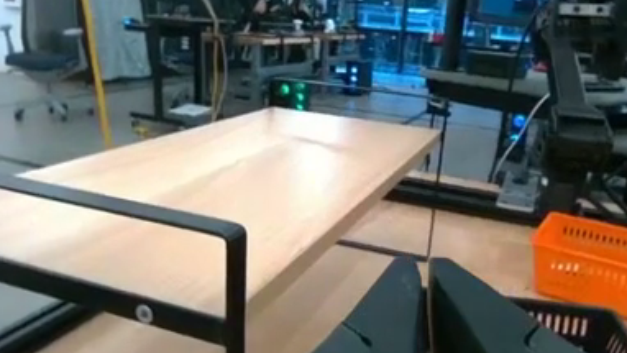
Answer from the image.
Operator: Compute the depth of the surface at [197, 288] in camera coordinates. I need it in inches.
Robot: 8.3 inches
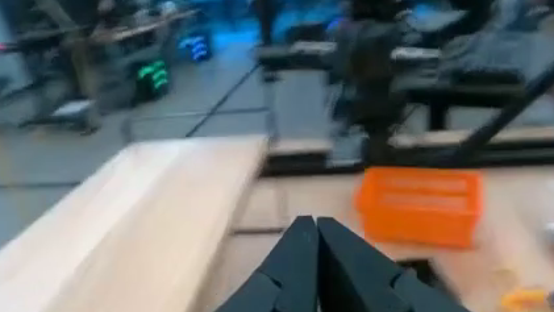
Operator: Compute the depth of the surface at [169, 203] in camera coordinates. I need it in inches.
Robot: 16.0 inches
